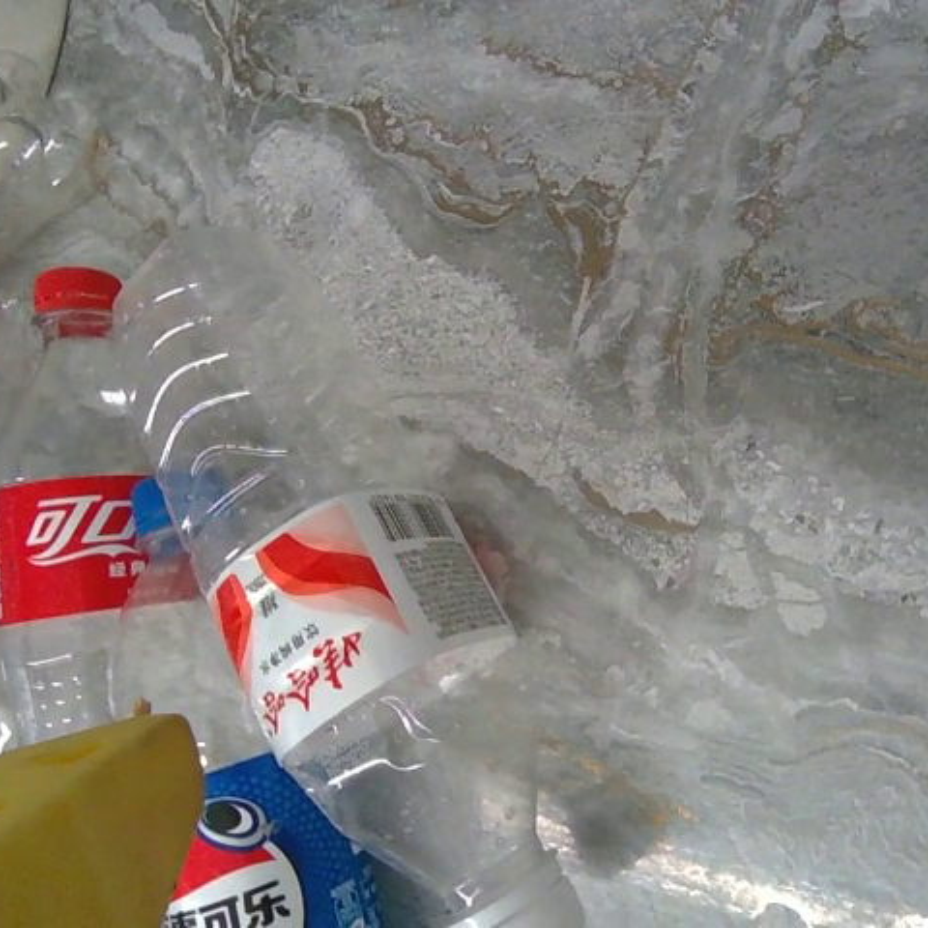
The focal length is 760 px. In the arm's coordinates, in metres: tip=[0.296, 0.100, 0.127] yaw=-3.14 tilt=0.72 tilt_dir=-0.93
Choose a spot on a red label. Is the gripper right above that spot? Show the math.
Red label: pixel (68, 559)
Going straight down, the gripper lands at: (774, 645)
Offset right in the picture ≈ -0.213 m
Offset up in the picture ≈ 0.024 m
Picture right, in the arm's axes = (cos(yaw), sin(yaw)) = (cos(-3.14), sin(-3.14)) = (-1.000, -0.002)
Picture up, in the arm's axes = (-sin(yaw), cos(yaw)) = (0.002, -1.000)
Move = offset right × picture right + offset up × picture up = -0.213 × (-1.000, -0.002) + 0.024 × (0.002, -1.000) = (0.213, -0.024) m
Goal = tip + move = (0.296, 0.100) + (0.213, -0.024) = (0.509, 0.076) m
Distance to move = √(0.213² + (-0.024)²) = 0.214 m
Lined up (within 0.02 m)? 0.214 ≥ 0.02, so no
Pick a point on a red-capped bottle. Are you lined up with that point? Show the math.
Red-capped bottle: pixel (68, 463)
Going straight down, the gripper lands at: (774, 645)
Offset right in the picture ≈ -0.230 m
Offset up in the picture ≈ 0.058 m
Picture right, in the arm's axes = (cos(yaw), sin(yaw)) = (cos(-3.14), sin(-3.14)) = (-1.000, -0.002)
Picture up, in the arm's axes = (-sin(yaw), cos(yaw)) = (0.002, -1.000)
Move = offset right × picture right + offset up × picture up = -0.230 × (-1.000, -0.002) + 0.058 × (0.002, -1.000) = (0.230, -0.058) m
Goal = tip + move = (0.296, 0.100) + (0.230, -0.058) = (0.526, 0.042) m
Distance to move = √(0.230² + (-0.058)²) = 0.237 m
Lined up (within 0.02 m)? 0.237 ≥ 0.02, so no
